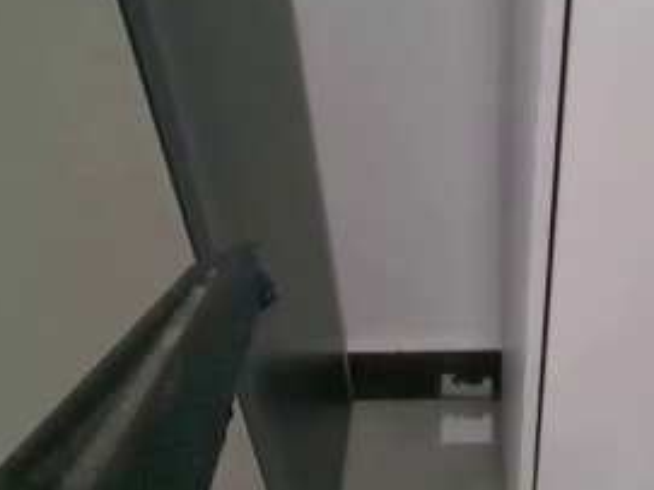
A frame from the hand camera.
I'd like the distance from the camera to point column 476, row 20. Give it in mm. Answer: Maybe 582 mm.
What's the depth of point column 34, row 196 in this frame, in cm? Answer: I'd say 40.5 cm.
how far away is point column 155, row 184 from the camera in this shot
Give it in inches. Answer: Approximately 15.5 in.
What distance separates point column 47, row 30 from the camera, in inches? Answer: I'd say 14.0 in.
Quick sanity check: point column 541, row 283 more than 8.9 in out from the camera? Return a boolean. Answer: True
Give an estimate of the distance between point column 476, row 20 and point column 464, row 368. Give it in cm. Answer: About 35.8 cm, straight-line.
